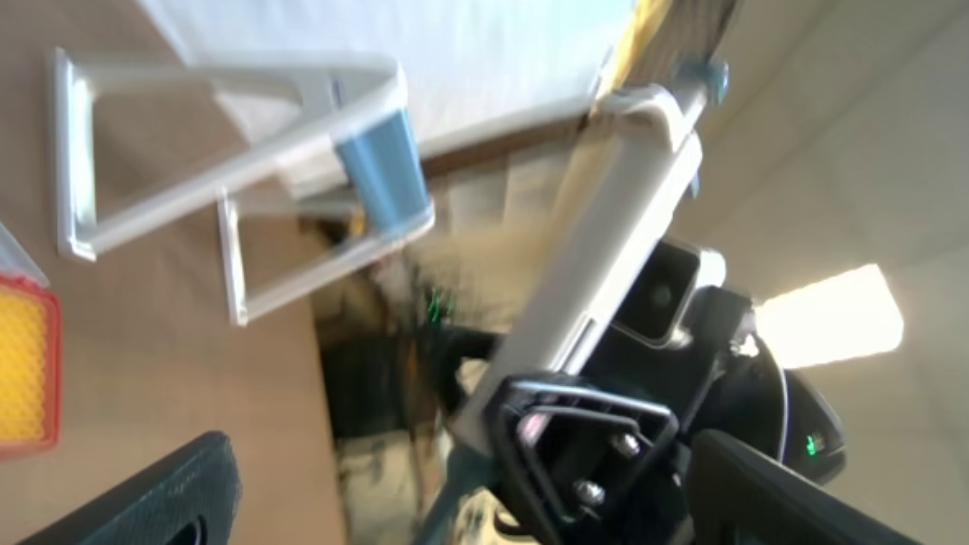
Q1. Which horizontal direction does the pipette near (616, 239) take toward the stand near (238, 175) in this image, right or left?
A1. left

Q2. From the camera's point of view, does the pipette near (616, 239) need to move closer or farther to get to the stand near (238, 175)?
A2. farther

